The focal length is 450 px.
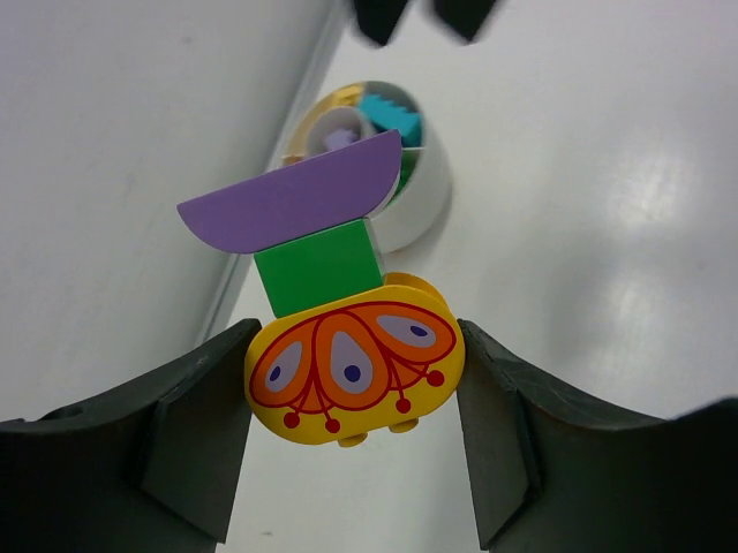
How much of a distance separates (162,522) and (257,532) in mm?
420

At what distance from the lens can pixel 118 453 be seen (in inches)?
2.65

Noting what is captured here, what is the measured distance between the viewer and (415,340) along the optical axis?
0.119 metres

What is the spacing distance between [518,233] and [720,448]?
0.384m

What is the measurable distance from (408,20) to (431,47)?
0.193ft

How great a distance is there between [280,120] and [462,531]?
0.535 meters

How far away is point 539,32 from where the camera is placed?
449mm

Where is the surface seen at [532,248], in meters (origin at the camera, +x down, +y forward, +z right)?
(-0.030, 0.395, 0.140)

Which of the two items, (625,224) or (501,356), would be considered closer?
(501,356)

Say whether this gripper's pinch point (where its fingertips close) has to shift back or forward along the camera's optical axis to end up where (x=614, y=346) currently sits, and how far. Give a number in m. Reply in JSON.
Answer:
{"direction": "forward", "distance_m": 0.198}

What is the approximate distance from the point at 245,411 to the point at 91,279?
422 mm

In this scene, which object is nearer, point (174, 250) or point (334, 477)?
point (334, 477)

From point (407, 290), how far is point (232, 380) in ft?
0.172

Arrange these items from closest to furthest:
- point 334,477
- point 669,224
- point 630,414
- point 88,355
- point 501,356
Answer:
point 630,414
point 501,356
point 669,224
point 334,477
point 88,355

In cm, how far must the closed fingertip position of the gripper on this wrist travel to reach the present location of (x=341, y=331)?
3.0

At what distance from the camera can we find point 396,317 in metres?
0.118

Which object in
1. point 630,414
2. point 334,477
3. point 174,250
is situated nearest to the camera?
point 630,414

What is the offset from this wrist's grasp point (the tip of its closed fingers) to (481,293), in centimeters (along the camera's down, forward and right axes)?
(-0.7, 25.6, 10.4)

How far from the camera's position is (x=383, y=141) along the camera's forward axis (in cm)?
11.4

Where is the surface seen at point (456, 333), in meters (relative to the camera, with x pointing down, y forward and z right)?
(0.013, 0.119, 0.022)

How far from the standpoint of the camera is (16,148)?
387 mm

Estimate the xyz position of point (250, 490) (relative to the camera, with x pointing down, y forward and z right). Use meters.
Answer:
(0.212, 0.457, -0.124)

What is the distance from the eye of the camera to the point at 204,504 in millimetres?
101

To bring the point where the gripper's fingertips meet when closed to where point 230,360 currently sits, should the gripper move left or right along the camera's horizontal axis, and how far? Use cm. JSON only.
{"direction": "left", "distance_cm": 3.2}

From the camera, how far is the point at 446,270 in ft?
1.397

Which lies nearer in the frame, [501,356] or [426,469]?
[501,356]

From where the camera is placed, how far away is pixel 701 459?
0.134ft
